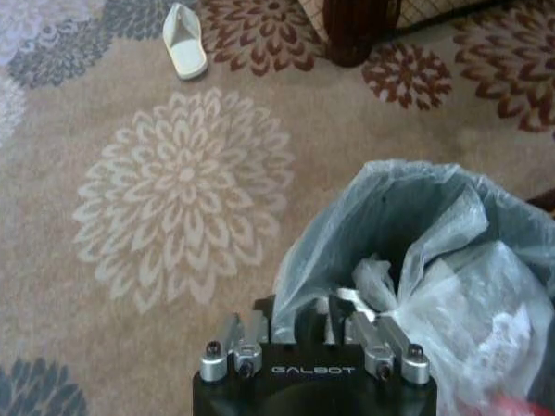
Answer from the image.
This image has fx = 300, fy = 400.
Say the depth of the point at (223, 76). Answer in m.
0.792 metres
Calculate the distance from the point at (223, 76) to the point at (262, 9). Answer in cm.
26.8 centimetres
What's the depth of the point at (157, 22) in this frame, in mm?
930 millimetres
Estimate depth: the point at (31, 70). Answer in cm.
84.3 centimetres
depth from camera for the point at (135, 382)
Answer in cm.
46.7 centimetres
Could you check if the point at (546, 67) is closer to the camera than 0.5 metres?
No
